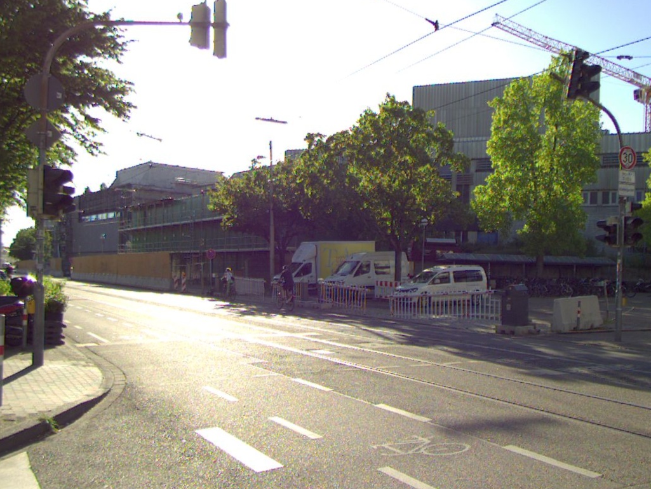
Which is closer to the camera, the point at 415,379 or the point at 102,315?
the point at 415,379

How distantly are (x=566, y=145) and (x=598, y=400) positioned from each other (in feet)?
123

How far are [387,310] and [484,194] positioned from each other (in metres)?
19.8

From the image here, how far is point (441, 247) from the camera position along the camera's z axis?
54154 millimetres

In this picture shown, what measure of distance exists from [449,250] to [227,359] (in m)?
44.5

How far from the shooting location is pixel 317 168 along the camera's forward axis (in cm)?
3140

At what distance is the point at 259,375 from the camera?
29.9 ft

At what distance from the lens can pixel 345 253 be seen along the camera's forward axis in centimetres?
3549

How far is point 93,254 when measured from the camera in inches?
2900

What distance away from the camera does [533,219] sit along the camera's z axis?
41.8 metres

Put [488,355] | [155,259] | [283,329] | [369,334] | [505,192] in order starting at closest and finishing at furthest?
[488,355] < [369,334] < [283,329] < [505,192] < [155,259]

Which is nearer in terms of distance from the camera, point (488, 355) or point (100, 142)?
point (488, 355)

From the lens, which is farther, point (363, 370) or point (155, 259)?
point (155, 259)

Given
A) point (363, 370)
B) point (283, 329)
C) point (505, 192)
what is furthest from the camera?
point (505, 192)

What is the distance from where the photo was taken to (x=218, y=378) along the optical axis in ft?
28.1

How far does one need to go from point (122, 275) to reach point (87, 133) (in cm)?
3968

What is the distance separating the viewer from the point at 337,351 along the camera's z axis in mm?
11665

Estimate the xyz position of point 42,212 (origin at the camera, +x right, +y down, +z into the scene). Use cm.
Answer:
(-441, -48, 964)

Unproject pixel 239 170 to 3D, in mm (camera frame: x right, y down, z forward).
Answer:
(-6499, -5279, 46897)

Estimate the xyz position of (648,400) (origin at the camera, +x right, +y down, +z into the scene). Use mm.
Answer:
(4080, 1894, 7946)

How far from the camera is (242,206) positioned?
41.0 metres

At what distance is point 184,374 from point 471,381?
4136 mm

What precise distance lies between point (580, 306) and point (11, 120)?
21.1 m
